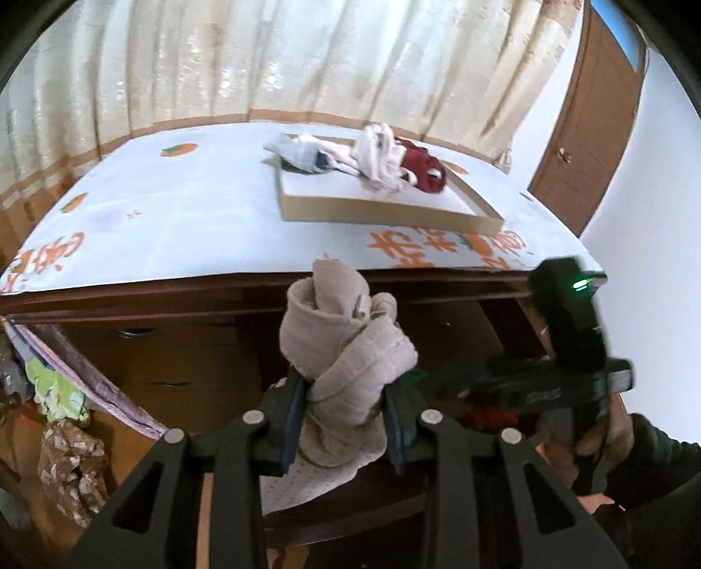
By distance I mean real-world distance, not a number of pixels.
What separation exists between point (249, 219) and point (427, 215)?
201 millimetres

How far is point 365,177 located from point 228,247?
0.251 meters

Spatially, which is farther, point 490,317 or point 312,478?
point 490,317

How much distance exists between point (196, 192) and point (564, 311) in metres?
0.396

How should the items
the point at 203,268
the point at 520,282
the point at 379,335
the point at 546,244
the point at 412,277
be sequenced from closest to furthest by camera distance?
the point at 379,335
the point at 203,268
the point at 412,277
the point at 520,282
the point at 546,244

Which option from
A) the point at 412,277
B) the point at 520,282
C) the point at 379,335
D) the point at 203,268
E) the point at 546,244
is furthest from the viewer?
the point at 546,244

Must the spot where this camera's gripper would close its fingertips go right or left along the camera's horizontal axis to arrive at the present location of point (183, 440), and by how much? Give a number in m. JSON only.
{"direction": "left", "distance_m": 0.048}

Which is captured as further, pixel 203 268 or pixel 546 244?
pixel 546 244

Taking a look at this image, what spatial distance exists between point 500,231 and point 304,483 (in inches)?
15.39

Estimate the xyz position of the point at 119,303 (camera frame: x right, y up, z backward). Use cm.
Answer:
(-19.9, -0.4, -17.8)

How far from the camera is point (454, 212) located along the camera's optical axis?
298 mm

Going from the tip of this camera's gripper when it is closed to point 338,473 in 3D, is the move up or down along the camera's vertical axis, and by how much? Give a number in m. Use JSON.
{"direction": "down", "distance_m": 0.046}

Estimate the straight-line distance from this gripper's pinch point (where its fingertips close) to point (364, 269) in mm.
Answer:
121

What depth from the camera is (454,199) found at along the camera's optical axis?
0.404 m

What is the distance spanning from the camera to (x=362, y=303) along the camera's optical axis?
0.112m

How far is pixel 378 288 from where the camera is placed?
246 millimetres

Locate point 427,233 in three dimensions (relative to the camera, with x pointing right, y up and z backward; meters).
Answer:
(0.102, 0.080, -0.305)

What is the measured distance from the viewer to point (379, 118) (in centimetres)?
62.1

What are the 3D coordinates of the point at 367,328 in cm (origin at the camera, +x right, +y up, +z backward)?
(1.0, -1.1, -10.2)

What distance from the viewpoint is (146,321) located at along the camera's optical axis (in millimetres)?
205

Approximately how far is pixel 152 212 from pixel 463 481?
0.348 meters

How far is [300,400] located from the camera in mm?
95

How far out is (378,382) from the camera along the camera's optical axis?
9.6 cm

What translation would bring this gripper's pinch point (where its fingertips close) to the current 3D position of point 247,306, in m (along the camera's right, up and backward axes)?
(-0.083, 0.029, -0.095)

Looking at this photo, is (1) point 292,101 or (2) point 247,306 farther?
(1) point 292,101

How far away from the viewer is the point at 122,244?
20.0cm

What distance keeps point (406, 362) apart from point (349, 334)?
2.5cm
